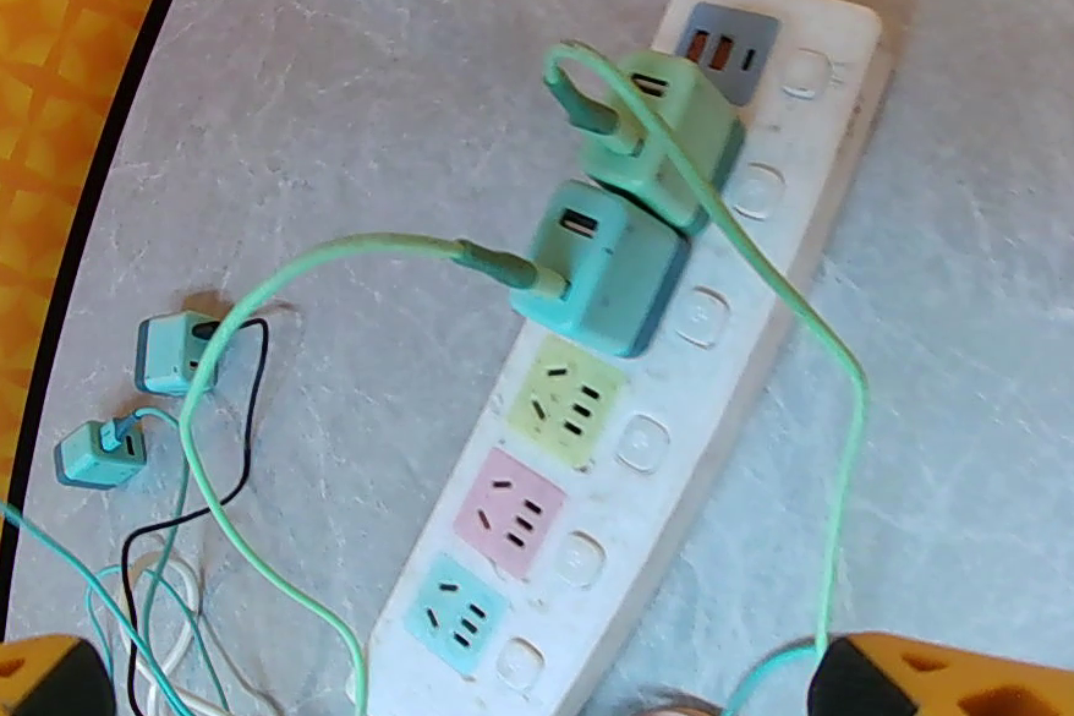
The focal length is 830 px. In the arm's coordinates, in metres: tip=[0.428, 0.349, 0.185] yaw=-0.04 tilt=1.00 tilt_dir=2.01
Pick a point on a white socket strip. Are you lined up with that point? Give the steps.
White socket strip: pixel (801, 253)
Where the gripper would land if lowered straight down: (782, 588)
Offset right in the picture ≈ 0.022 m
Offset up in the picture ≈ 0.098 m
Picture right, in the arm's axes = (cos(yaw), sin(yaw)) = (cos(-0.04), sin(-0.04)) = (0.999, -0.040)
Picture up, in the arm's axes = (-sin(yaw), cos(yaw)) = (0.040, 0.999)
Move = offset right × picture right + offset up × picture up = 0.022 × (0.999, -0.040) + 0.098 × (0.040, 0.999) = (0.026, 0.097) m
New position = tip + move = (0.428, 0.349) + (0.026, 0.097) = (0.454, 0.446) m
Distance to move = √(0.026² + 0.097²) = 0.100 m
Lined up (within 0.02 m)? 0.100 ≥ 0.02, so no
